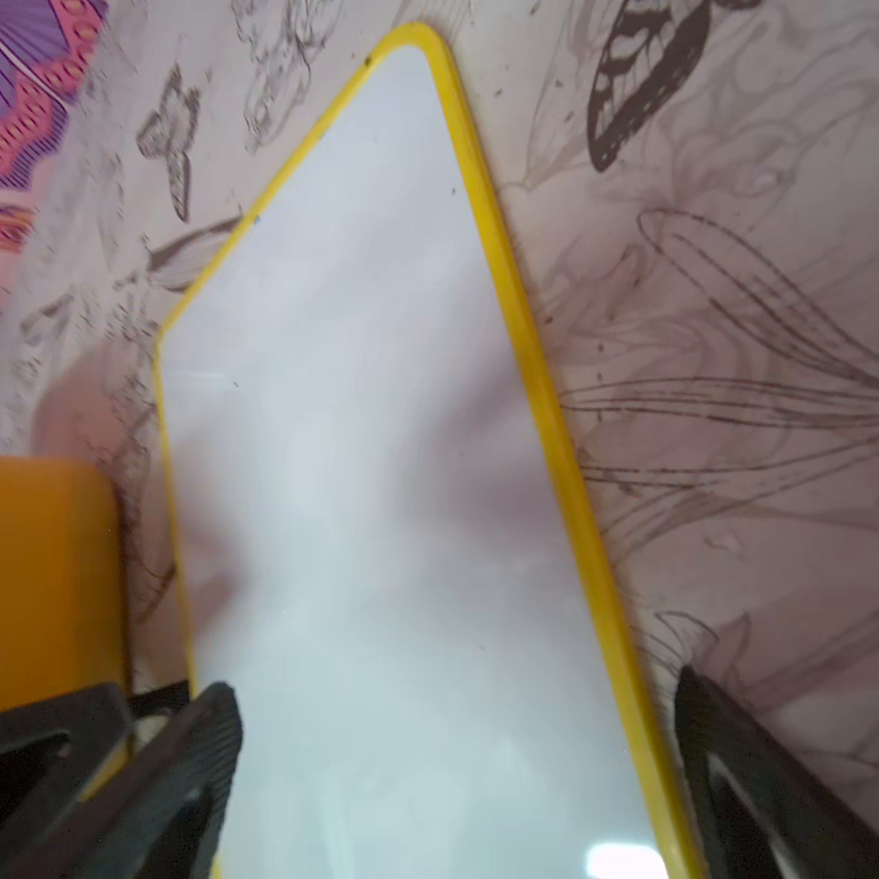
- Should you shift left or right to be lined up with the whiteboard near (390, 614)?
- Left.
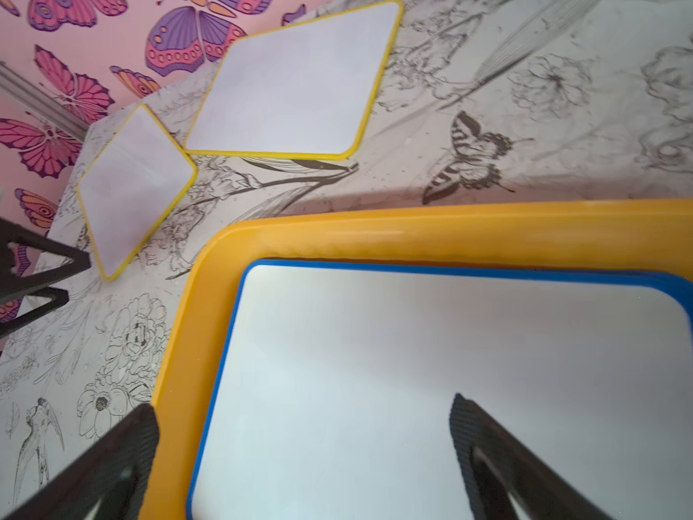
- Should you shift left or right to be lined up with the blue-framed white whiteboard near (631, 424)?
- Right.
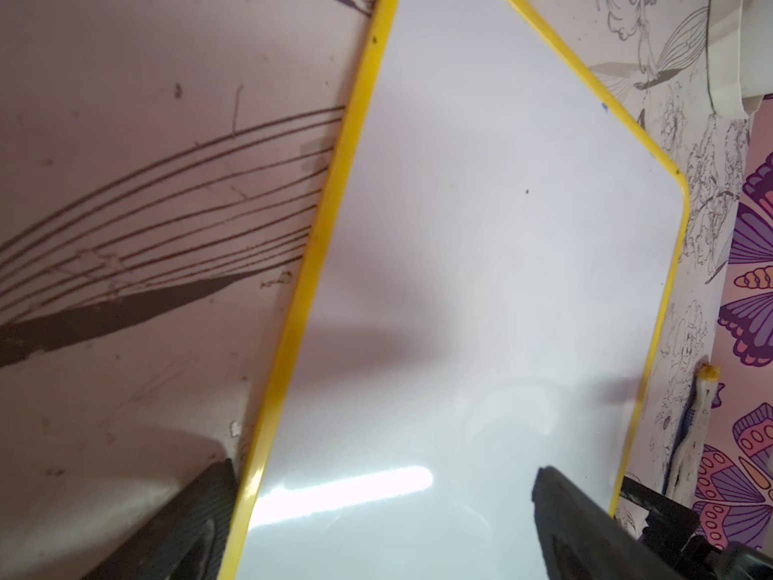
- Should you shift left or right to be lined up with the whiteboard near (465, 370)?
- Right.
